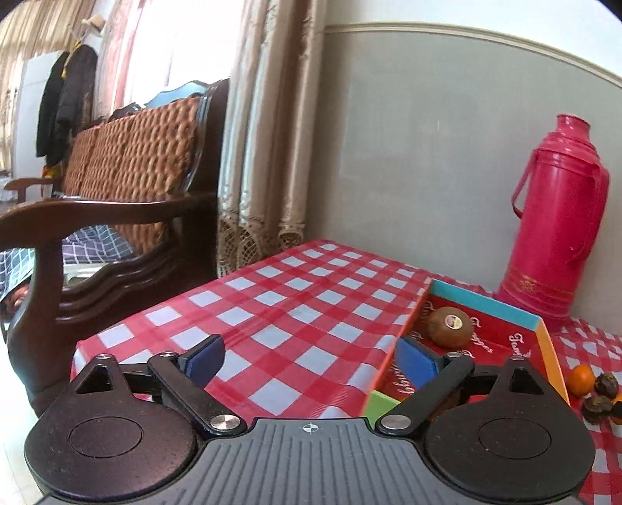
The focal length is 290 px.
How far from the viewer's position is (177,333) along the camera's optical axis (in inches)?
10.99

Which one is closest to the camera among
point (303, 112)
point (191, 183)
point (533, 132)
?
point (533, 132)

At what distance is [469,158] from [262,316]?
19.70 inches

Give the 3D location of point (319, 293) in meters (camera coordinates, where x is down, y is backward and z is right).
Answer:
(0.035, -0.412, 0.012)

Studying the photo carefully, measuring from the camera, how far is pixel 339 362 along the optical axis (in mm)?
279

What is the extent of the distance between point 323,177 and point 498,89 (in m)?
0.467

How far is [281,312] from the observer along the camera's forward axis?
1.145 ft

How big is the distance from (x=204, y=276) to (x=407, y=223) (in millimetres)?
537

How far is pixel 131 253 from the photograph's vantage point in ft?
2.355

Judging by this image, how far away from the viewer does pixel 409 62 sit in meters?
0.499

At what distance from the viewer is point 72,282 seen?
492 millimetres

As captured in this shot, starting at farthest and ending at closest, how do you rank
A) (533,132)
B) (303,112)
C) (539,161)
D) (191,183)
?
1. (191,183)
2. (303,112)
3. (533,132)
4. (539,161)

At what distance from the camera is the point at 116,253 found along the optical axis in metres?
0.708

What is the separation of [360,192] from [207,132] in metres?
0.425

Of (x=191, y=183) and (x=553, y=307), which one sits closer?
(x=553, y=307)

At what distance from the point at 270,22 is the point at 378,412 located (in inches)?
28.39

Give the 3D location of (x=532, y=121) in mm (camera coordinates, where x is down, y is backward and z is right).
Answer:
(-297, -401, 446)

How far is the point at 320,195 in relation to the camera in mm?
701

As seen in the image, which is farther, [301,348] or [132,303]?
[132,303]

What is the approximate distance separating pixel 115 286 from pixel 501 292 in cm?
81.1

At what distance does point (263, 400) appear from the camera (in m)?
0.220

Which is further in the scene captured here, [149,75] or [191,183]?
[149,75]

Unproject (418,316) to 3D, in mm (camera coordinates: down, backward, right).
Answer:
(58, -328, 128)
